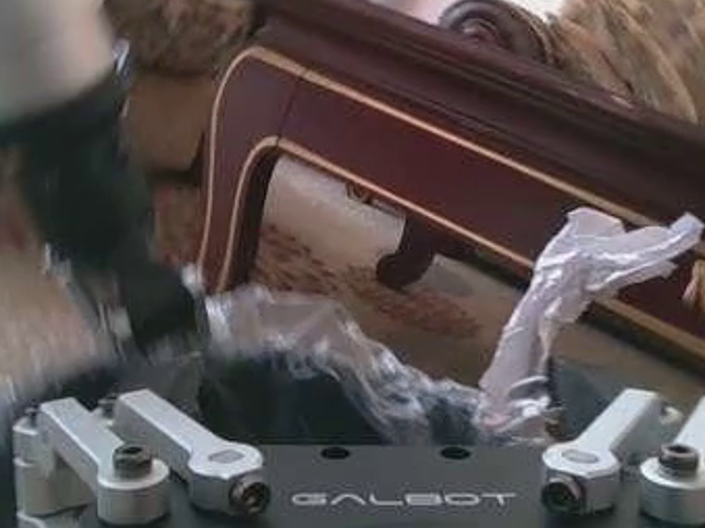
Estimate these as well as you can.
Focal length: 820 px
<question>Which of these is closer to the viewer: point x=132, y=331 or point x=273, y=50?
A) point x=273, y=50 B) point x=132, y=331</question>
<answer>B</answer>
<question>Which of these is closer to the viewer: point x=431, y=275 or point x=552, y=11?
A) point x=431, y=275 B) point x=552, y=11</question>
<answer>A</answer>
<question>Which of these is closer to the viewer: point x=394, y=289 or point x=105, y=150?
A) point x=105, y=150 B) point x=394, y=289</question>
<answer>A</answer>
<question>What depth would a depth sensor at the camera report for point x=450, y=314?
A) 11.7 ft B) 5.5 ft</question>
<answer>B</answer>
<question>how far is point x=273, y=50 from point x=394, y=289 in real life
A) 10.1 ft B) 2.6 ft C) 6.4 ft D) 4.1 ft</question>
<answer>B</answer>
